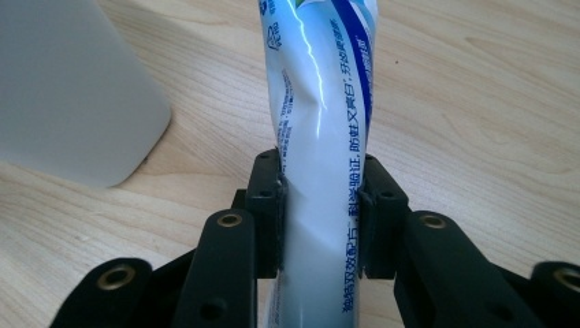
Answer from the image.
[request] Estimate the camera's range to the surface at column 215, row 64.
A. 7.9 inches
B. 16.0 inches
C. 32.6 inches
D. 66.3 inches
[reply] A
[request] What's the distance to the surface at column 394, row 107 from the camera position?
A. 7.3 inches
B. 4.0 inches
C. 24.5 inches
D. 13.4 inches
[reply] A
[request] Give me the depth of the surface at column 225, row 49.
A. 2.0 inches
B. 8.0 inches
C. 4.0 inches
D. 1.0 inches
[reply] B
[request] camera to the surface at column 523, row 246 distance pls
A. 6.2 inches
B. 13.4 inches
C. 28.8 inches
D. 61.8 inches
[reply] A
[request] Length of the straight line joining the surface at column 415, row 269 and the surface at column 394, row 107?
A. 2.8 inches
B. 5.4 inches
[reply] B
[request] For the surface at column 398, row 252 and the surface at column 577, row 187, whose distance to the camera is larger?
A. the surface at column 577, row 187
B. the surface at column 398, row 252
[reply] A
